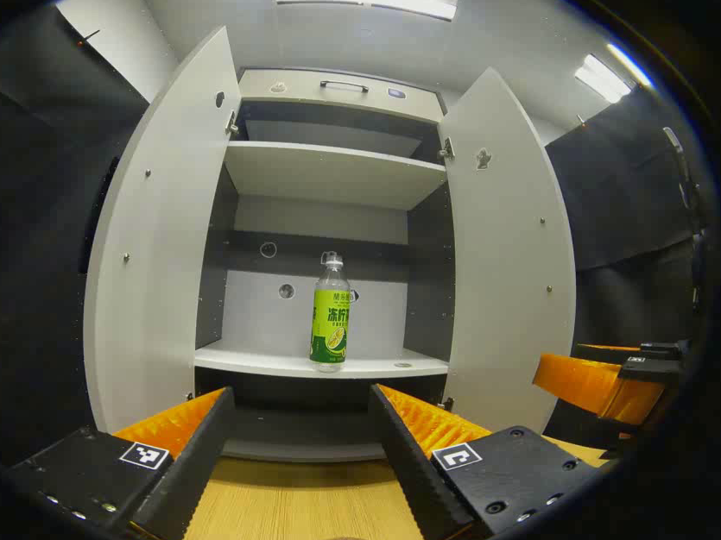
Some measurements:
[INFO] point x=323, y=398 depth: 62.9 centimetres.
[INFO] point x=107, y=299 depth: 14.1 centimetres.
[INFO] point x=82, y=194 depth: 47.8 centimetres.
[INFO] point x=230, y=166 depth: 50.2 centimetres.
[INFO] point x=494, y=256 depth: 39.2 centimetres.
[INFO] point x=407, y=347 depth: 69.2 centimetres.
